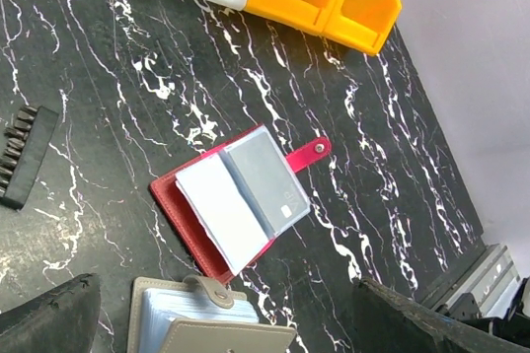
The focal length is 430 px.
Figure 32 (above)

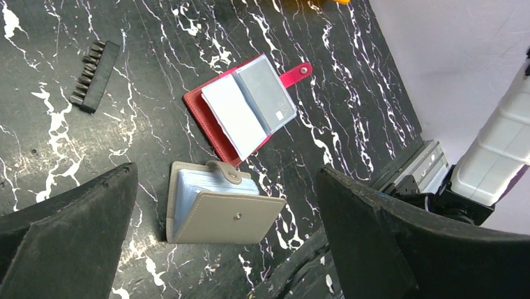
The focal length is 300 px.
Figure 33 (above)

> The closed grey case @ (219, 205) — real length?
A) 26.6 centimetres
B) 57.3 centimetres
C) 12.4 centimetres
C
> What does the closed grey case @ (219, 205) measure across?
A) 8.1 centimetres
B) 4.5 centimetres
A
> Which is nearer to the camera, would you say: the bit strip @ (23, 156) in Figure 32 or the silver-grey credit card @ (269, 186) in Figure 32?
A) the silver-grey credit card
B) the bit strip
B
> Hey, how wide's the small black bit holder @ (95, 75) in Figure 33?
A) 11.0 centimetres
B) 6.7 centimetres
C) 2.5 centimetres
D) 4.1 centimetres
C
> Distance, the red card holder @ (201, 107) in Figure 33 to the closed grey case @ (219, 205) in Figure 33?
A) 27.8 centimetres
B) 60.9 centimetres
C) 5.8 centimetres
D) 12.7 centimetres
D
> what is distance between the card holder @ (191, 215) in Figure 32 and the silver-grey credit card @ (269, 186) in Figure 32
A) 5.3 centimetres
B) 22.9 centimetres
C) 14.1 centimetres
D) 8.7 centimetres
D
